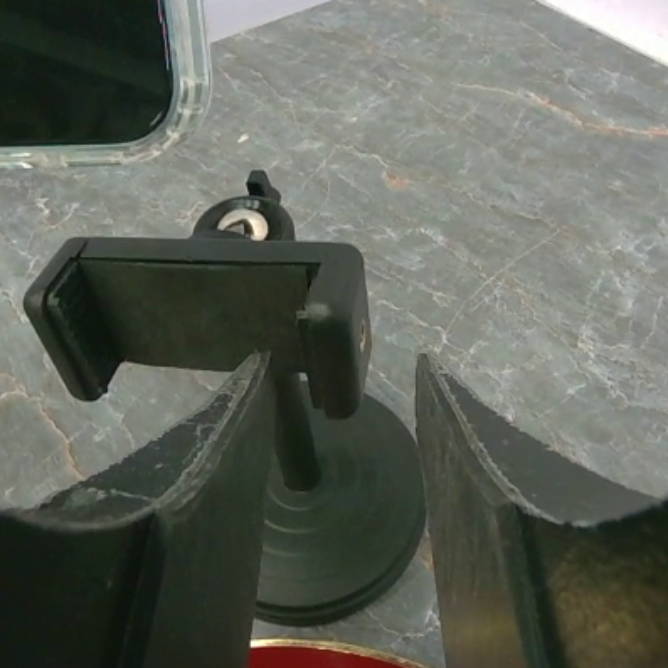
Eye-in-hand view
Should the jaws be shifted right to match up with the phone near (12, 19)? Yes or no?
No

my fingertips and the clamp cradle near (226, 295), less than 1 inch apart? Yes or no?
No

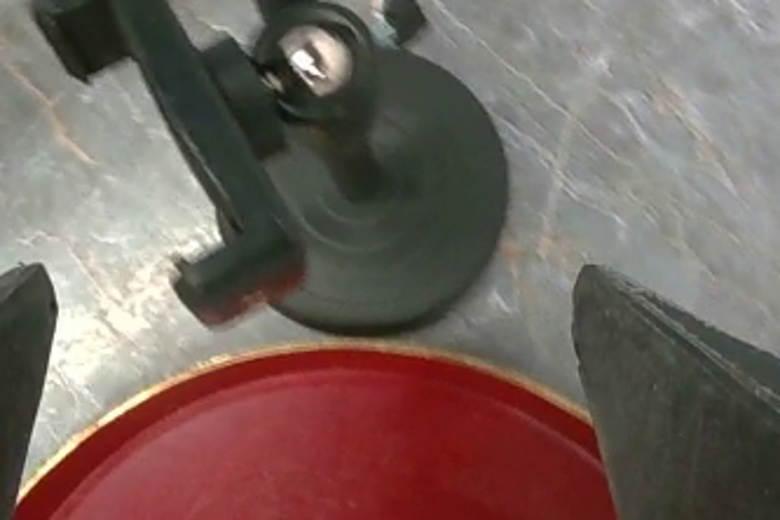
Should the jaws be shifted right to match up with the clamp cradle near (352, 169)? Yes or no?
Yes

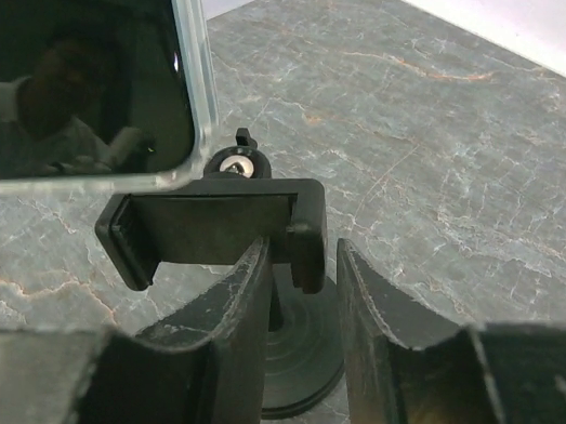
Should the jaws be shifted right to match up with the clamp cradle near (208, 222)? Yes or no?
No

